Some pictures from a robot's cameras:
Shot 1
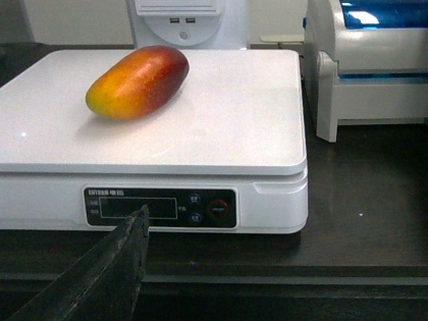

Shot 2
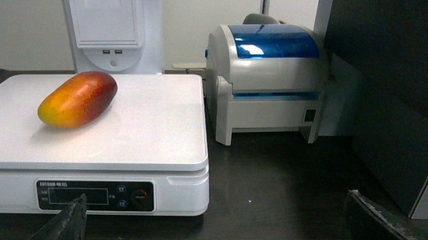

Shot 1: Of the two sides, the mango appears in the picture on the left.
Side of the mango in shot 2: left.
